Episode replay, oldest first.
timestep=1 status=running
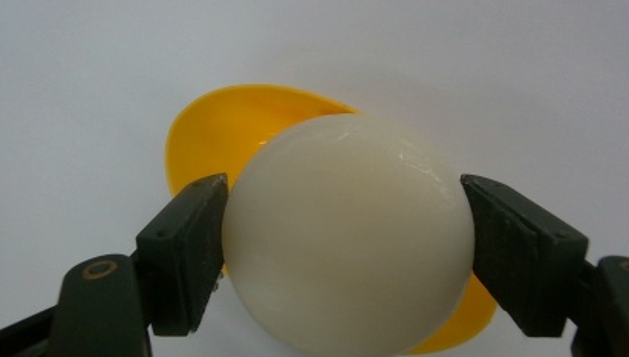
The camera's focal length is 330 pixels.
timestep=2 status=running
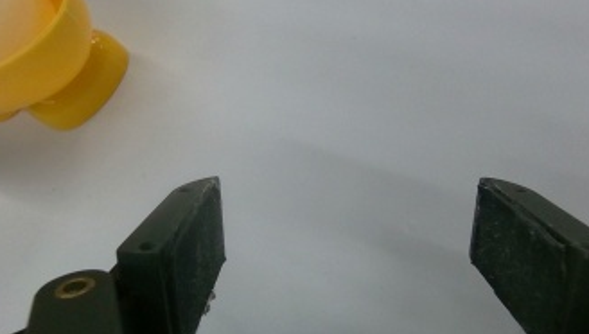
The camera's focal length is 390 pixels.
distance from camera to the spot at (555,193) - 12.6 cm
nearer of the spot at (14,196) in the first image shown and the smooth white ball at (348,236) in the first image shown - The smooth white ball at (348,236) in the first image shown
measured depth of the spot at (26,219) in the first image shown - 21.2 cm
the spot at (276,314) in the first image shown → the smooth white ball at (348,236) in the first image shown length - 2.9 cm
